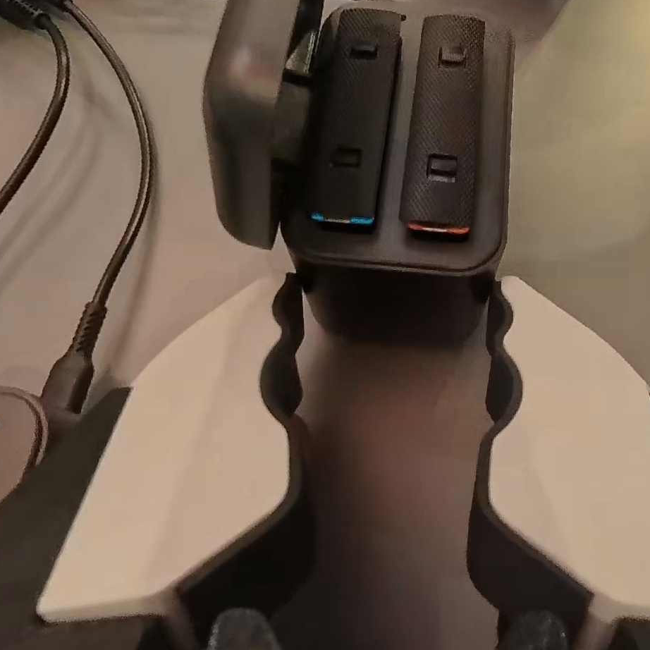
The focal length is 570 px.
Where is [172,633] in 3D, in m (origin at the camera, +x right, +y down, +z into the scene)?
(-0.016, 0.034, 0.065)

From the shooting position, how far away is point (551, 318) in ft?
0.35

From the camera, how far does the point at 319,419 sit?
0.510 feet

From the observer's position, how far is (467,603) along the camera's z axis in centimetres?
13.4

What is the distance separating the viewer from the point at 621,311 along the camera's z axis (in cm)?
15.6

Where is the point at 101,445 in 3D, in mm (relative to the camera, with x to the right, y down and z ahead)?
(-30, 17, 85)

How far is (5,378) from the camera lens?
171mm

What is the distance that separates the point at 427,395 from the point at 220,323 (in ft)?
0.22

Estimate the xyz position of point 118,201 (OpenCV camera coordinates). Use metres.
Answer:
(-0.063, -0.039, 0.190)

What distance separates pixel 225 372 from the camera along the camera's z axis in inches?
3.83

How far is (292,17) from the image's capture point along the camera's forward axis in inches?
3.43

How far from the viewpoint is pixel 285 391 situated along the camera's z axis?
10.6 centimetres

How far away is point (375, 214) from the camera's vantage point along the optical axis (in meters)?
0.12

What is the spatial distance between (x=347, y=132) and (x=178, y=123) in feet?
0.32
